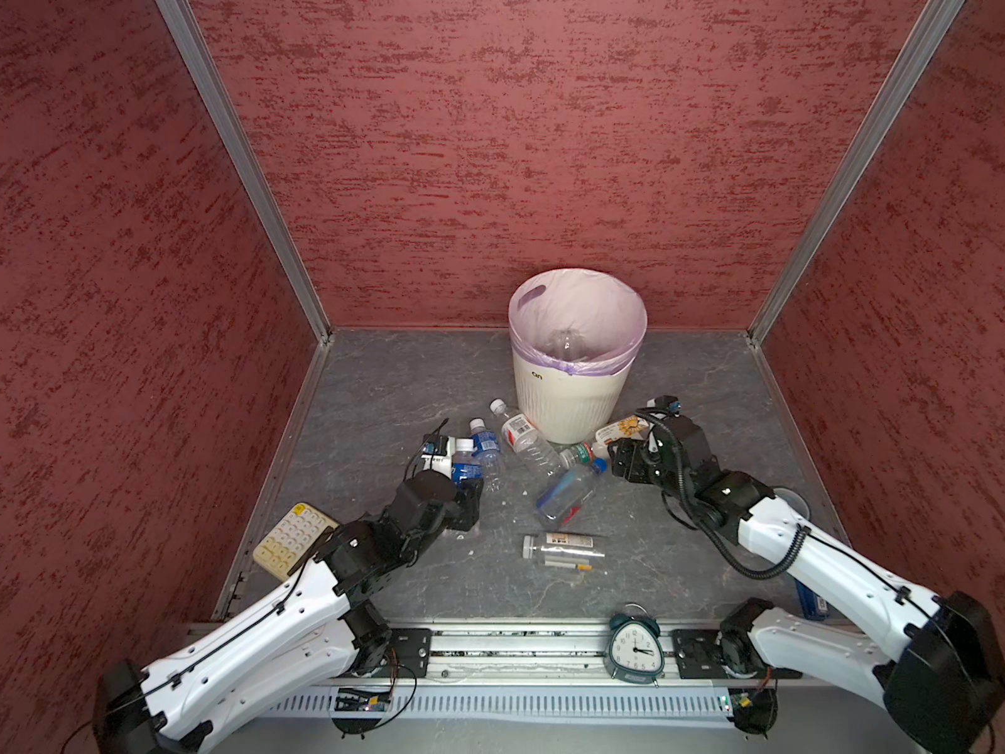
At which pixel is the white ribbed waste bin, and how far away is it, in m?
(560, 407), 0.899 m
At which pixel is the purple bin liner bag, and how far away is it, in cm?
(574, 321), 103.9 cm
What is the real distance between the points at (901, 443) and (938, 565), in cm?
19.9
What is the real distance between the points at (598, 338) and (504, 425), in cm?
29.1
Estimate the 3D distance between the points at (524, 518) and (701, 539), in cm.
34.7
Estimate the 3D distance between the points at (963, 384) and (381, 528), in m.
0.876
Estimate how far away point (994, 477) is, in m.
0.648
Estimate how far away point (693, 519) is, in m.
0.586
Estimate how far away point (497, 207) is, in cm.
98.0
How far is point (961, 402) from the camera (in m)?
0.691
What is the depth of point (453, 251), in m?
1.073
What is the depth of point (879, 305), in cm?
85.6
